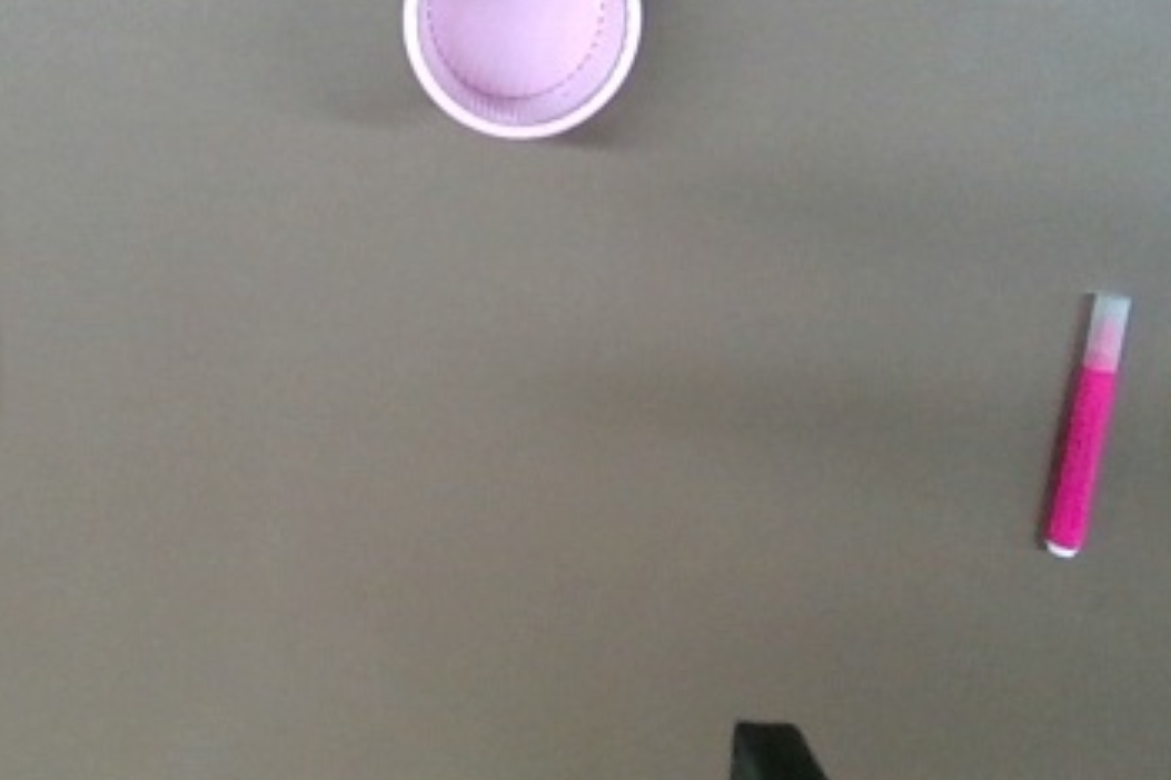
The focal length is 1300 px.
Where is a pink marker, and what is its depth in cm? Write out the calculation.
Position in the image: (1105, 321)
Endpoints: (1062, 556), (1112, 294)
Apparent size = √((1112 − 1062)² + (556 − 294)²) = 267 px
Actual size ≈ 13.1 cm
Distance = focal length × actual size ÷ apparent size = 1300 × 13.1 ÷ 267 = 63.8 cm
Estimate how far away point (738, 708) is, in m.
0.669
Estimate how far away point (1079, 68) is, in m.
0.580
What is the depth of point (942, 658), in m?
0.658
